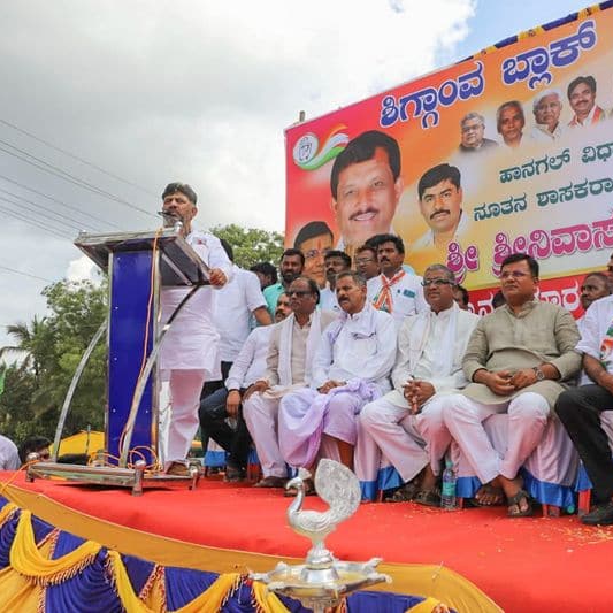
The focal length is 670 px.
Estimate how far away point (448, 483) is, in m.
3.613
